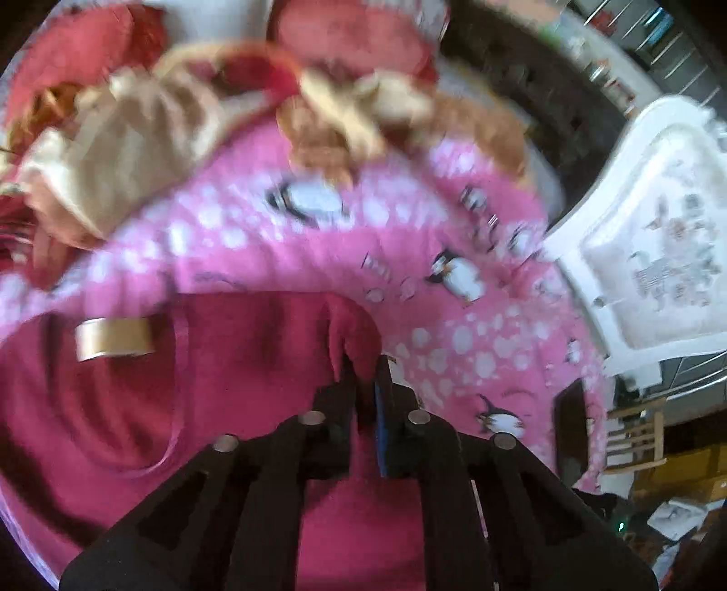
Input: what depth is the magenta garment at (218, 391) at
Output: Roughly 112 millimetres from the viewpoint.
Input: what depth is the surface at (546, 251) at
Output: Roughly 439 millimetres from the viewpoint.
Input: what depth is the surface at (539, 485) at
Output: Roughly 49 millimetres from the viewpoint.
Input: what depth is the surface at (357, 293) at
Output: Roughly 170 millimetres from the viewpoint.
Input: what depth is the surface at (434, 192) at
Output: Roughly 234 millimetres from the viewpoint.
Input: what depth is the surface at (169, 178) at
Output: Roughly 149 millimetres from the viewpoint.
